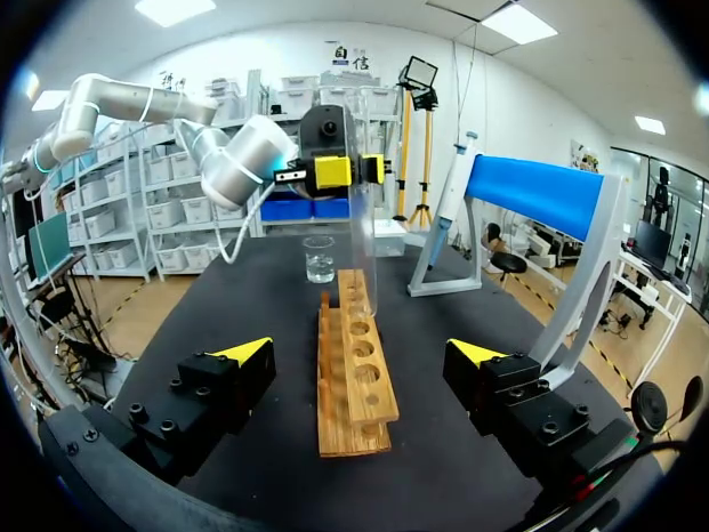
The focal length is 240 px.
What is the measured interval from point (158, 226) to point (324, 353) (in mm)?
2349

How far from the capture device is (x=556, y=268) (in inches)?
88.80

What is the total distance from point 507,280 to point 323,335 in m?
2.36

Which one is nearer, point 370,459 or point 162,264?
point 370,459

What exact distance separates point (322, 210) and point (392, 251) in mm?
1310

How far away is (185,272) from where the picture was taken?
1.92 m

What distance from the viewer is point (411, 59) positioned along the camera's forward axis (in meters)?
1.18

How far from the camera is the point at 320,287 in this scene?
1.590ft

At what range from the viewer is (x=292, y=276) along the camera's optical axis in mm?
523

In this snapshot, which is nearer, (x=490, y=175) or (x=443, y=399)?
(x=443, y=399)

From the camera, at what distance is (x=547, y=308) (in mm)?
1567

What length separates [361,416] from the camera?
0.15m

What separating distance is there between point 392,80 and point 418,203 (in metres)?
1.37

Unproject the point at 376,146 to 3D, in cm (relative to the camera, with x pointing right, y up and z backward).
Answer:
(16.3, 91.7, -169.3)

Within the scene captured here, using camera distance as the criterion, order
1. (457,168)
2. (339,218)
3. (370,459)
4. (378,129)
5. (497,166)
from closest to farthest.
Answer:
1. (370,459)
2. (497,166)
3. (457,168)
4. (378,129)
5. (339,218)

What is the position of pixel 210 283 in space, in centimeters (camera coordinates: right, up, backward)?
(-33.1, -4.3, -48.4)

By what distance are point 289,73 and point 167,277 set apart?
2.42 meters

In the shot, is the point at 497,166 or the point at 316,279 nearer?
the point at 497,166

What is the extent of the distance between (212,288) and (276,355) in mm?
269

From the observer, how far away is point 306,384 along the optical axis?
26.8 cm

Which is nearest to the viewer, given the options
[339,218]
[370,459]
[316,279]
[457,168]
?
[370,459]

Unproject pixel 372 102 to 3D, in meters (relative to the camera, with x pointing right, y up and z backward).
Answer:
(0.134, 1.267, -1.556)

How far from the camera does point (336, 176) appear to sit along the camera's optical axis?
0.574 feet
